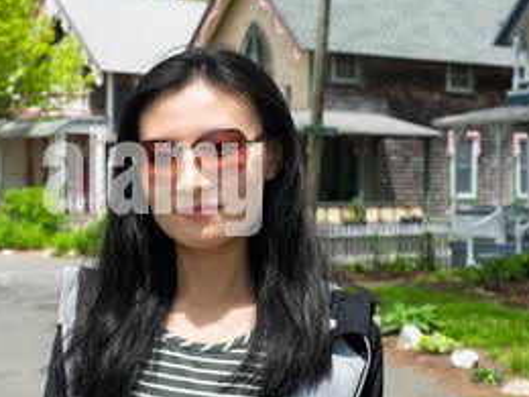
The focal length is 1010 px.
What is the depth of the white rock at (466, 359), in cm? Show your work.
Endpoints: (449, 358), (479, 358)
True size ≈ 32.0 cm
Size in pixels = 479 - 449 = 30 px
Distance from the camera = focal length · true size / size in pixels = 1010 · 32.0 / 30 = 1077.3 cm
